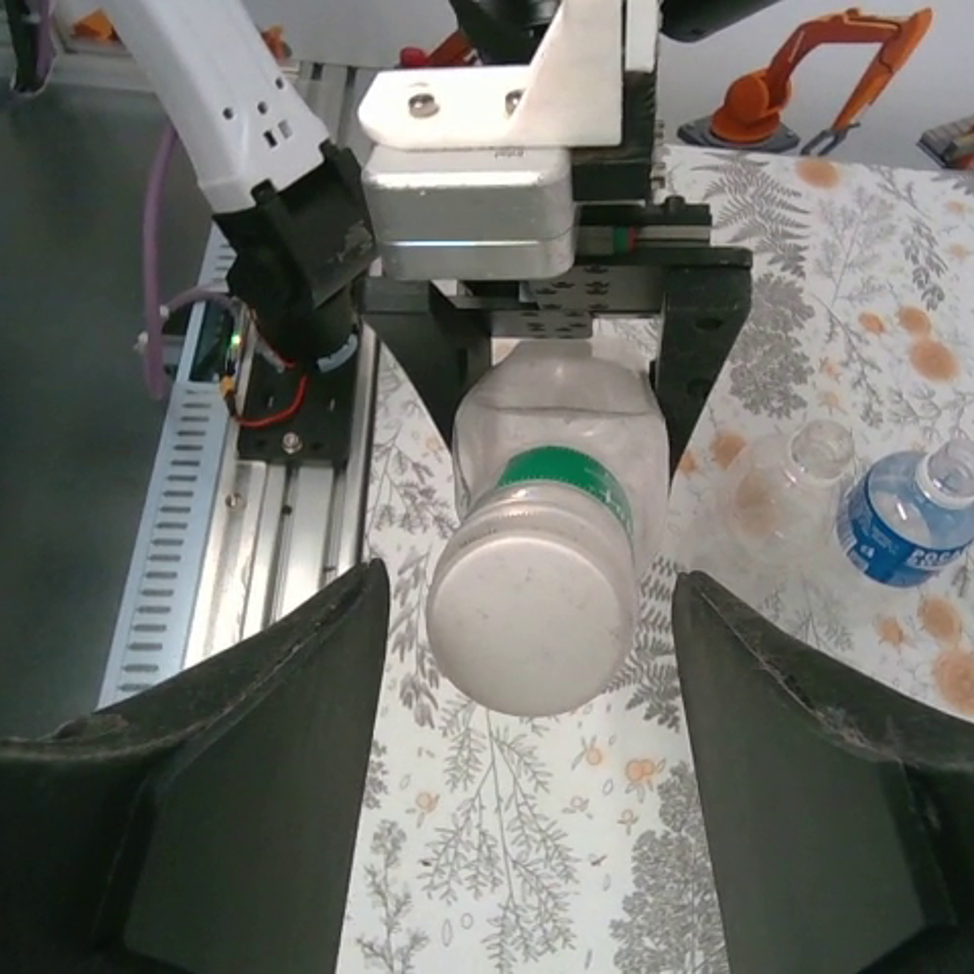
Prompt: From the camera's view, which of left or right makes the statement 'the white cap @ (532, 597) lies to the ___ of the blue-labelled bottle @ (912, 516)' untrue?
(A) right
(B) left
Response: (A) right

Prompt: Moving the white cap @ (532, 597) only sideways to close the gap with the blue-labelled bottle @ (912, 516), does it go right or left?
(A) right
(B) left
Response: (A) right

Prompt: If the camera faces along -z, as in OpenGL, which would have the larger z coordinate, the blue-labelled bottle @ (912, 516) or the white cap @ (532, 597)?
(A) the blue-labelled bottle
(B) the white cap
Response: (B) the white cap

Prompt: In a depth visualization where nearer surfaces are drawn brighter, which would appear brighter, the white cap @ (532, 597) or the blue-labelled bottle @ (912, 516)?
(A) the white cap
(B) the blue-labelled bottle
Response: (A) the white cap

